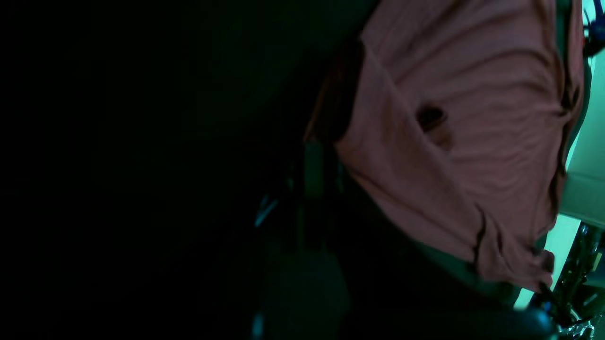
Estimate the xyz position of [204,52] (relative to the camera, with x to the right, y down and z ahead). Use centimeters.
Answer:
(-4.2, -5.0, 10.6)

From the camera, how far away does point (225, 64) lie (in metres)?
0.11

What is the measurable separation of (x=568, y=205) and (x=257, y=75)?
863 millimetres

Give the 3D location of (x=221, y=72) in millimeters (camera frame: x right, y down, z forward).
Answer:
(-37, -44, 112)

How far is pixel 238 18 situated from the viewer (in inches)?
4.35

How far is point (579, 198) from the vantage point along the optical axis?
2.057 ft

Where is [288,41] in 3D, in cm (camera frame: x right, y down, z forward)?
(-1.0, -6.5, 12.6)

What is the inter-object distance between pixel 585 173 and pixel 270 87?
87.9 centimetres

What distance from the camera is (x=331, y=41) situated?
140 mm

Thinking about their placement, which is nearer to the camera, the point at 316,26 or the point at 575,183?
the point at 316,26

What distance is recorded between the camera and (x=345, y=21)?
0.14 metres

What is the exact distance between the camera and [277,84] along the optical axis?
128 millimetres

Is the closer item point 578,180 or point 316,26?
point 316,26

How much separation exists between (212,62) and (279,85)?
0.03 metres

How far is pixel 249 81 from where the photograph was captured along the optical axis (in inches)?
4.71

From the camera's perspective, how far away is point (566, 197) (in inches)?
25.31

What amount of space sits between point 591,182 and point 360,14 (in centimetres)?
82.8

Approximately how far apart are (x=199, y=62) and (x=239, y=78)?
0.02 m

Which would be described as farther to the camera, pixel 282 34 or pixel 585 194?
pixel 585 194

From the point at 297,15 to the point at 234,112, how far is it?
58 mm

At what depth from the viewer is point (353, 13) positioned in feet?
0.48
